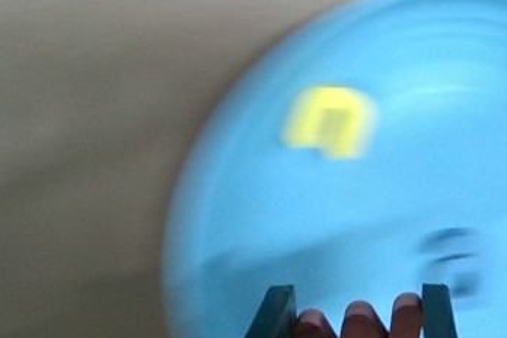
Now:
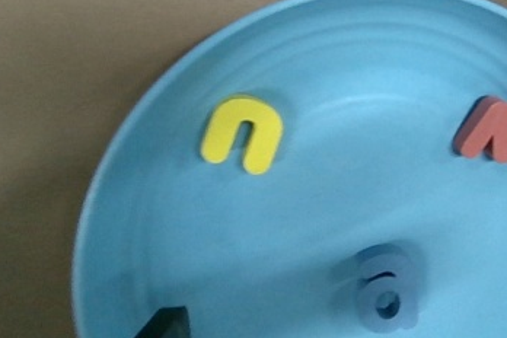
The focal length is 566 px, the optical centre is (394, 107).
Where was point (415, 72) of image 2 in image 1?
[485, 63]
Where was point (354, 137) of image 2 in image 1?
[431, 125]
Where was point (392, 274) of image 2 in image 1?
[472, 254]
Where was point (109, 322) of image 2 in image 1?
[220, 302]
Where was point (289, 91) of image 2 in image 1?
[373, 83]
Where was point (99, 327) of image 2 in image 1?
[212, 306]
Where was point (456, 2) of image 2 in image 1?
out of view
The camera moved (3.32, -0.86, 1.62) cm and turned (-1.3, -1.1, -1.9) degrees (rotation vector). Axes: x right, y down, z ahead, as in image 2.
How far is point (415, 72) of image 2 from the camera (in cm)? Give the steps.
In image 1: (485, 63)
Lens distortion: small
Corrected for the turn = (485, 63) rotated by (1.3, 1.1, 1.9) degrees = (498, 53)
Parallax in x = 498 - 415 = 83 px
Pixels from centre = 498 - 394 = 104 px
Depth = (focal length * move right - pixels from centre * move ahead) / parallax = (566 * 3.32 - 104 * 1.62) / 83 = (1879.12 - 168.48) / 83 = 1710.64 / 83 = 20.6 cm
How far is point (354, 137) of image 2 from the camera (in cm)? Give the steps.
In image 1: (431, 125)
Lens distortion: small
Corrected for the turn = (431, 125) rotated by (1.3, 1.1, 1.9) degrees = (442, 114)
Parallax in x = 442 - 354 = 88 px
Pixels from centre = 442 - 394 = 48 px
Depth = (focal length * move right - pixels from centre * move ahead) / parallax = (566 * 3.32 - 48 * 1.62) / 88 = (1879.12 - 77.76) / 88 = 1801.36 / 88 = 20.5 cm
